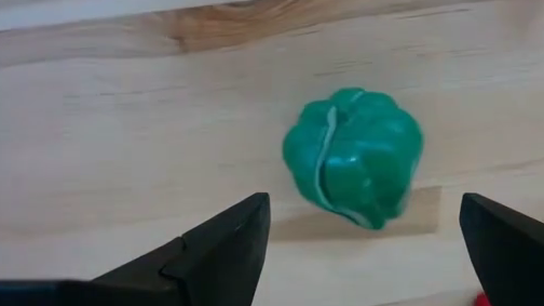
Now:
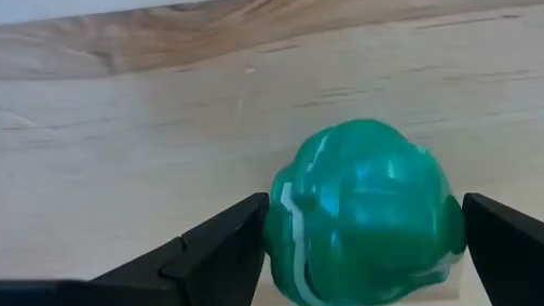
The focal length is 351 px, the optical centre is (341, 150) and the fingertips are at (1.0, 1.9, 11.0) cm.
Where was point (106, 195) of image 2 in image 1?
[167, 146]
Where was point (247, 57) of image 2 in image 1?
[281, 39]
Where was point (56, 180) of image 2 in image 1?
[132, 134]
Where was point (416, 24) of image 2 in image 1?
[398, 15]
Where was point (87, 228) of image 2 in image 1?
[151, 175]
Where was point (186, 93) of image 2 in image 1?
[235, 66]
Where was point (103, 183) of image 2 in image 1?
[166, 137]
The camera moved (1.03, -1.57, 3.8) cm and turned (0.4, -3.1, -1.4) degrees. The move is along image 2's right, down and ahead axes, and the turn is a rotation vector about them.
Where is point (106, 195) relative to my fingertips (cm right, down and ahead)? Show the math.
Same point in image 1: (167, 146)
Lens distortion: small
With the camera's turn undone = (167, 146) rotated by (-0.4, 3.1, 1.4) degrees = (190, 145)
Disparity in x = 190 - 106 = 84 px
Pixels from centre = 190 - 341 = -151 px
Depth = (focal length · move right - pixels from centre · move ahead) / disparity = (351 · 1.03 - (-151) · 3.8) / 84 = (361.53 - (-573.8)) / 84 = 935.33 / 84 = 11.1 cm
Right of the camera = (x - centre x) · depth / focal length = (106 - 341) · 11.1 / 351 = -7.4 cm
Down from the camera = (y - centre y) · depth / focal length = (195 - 150) · 11.1 / 351 = 1.4 cm
Offset = (right, down, depth) - fingertips = (-7.4, 1.4, 11.1) - (1.0, 1.9, 11.0) = (-8.4, -0.5, 0.1) cm
Is that point where the fingertips would close? no
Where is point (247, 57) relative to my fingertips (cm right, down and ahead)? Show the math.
Same point in image 1: (281, 39)
Lens distortion: small
With the camera's turn undone = (281, 39) rotated by (-0.4, 3.1, 1.4) degrees = (303, 41)
Disparity in x = 303 - 247 = 56 px
Pixels from centre = 303 - 341 = -38 px
Depth = (focal length · move right - pixels from centre · move ahead) / disparity = (351 · 1.03 - (-38) · 3.8) / 56 = (361.53 - (-144.4)) / 56 = 505.93 / 56 = 9.0 cm
Right of the camera = (x - centre x) · depth / focal length = (247 - 341) · 9.0 / 351 = -2.4 cm
Down from the camera = (y - centre y) · depth / focal length = (57 - 150) · 9.0 / 351 = -2.4 cm
Offset = (right, down, depth) - fingertips = (-2.4, -2.4, 9.0) - (1.0, 1.9, 11.0) = (-3.4, -4.3, -2.0) cm
Is that point where the fingertips would close? no
